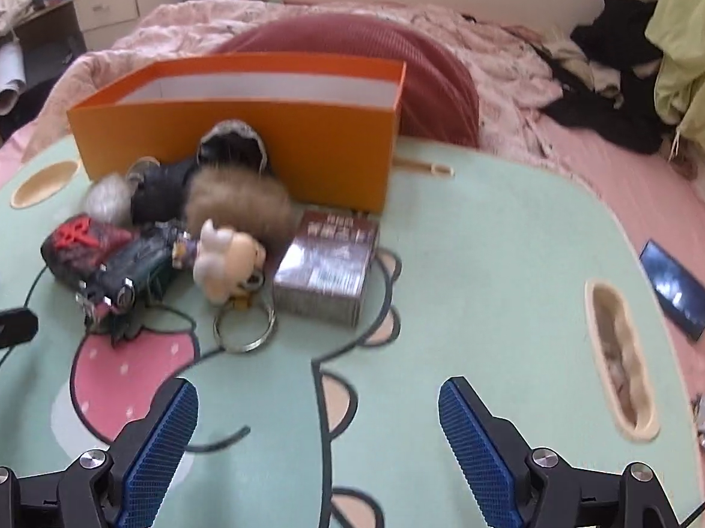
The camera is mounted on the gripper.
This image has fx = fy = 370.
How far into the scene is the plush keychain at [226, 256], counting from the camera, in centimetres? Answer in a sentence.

The plush keychain at [226, 256] appears at a camera distance of 14.8 centimetres.

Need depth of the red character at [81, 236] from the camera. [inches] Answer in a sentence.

From the viewpoint of this photo, the red character at [81, 236] is 6.7 inches away.

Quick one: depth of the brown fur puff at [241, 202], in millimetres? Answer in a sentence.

Along the camera's viewing axis, the brown fur puff at [241, 202] is 166 millimetres out.

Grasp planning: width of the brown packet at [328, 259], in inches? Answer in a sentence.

The brown packet at [328, 259] is approximately 1.5 inches in width.

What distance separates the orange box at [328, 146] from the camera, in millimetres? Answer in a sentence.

The depth of the orange box at [328, 146] is 192 millimetres.

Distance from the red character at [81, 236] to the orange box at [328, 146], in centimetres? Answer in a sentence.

The segment joining the orange box at [328, 146] and the red character at [81, 236] has a length of 14.4 centimetres.

